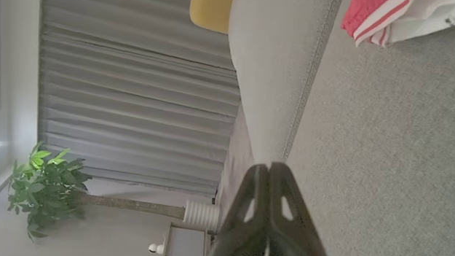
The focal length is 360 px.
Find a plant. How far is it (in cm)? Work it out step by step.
Pixel: (49, 180)
Opposite edges: (40, 237), (54, 155)
Span in the image = √((54 - 40)² + (237 - 155)²) = 83 px
True span ≈ 75.1 cm
Depth = focal length × true span / span in the image = 360 × 75.1 / 83 = 325.7 cm
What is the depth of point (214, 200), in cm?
440.7
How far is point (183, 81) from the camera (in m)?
3.765
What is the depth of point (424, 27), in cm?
18.2
